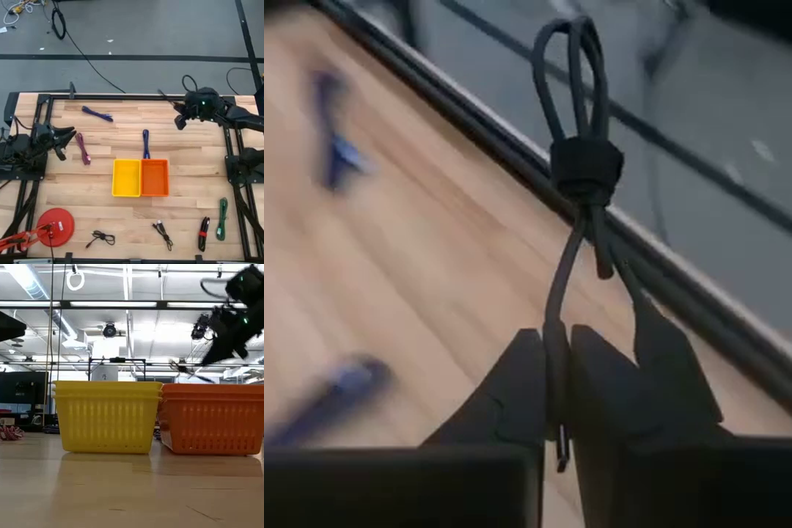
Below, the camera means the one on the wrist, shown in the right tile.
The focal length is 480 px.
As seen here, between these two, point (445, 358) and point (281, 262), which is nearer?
point (445, 358)

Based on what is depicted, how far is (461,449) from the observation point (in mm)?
36

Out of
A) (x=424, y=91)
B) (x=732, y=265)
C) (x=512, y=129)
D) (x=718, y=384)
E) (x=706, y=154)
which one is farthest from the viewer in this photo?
(x=706, y=154)

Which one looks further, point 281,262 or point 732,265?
point 732,265

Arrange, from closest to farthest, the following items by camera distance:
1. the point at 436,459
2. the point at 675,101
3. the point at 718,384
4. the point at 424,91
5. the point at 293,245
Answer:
the point at 436,459 < the point at 718,384 < the point at 293,245 < the point at 424,91 < the point at 675,101

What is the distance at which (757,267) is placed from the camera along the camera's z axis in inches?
54.87

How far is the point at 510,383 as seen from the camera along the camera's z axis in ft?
0.247

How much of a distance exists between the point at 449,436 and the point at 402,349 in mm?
255

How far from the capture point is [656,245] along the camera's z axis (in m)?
0.337

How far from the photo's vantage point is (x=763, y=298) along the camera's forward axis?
1330 mm

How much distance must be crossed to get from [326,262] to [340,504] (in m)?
0.337

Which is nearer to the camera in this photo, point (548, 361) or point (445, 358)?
point (548, 361)

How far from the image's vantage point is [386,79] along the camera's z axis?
479 millimetres

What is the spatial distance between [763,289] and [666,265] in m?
1.165

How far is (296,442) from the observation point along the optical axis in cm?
25.8

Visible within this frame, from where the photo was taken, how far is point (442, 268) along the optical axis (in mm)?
341

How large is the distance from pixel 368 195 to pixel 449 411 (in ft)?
0.639

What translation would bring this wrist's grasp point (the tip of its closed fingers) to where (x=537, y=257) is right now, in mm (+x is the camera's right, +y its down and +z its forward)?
(1, -24, 239)

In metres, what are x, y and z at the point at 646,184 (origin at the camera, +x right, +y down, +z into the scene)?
(0.390, -0.265, 1.600)

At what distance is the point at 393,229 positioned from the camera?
362mm

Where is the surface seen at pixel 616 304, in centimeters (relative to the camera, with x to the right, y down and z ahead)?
(6.0, 2.7, 32.5)

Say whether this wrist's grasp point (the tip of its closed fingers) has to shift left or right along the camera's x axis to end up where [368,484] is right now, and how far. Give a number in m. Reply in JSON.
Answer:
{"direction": "left", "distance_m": 0.017}

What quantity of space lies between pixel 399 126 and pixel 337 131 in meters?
0.057

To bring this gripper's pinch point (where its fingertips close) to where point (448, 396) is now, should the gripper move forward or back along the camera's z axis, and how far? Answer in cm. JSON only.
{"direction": "forward", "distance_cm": 17.6}

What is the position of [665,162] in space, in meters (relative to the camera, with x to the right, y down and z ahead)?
(0.472, -0.352, 1.664)

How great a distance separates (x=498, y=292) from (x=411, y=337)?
0.066 meters

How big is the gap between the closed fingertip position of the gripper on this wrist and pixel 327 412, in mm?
208
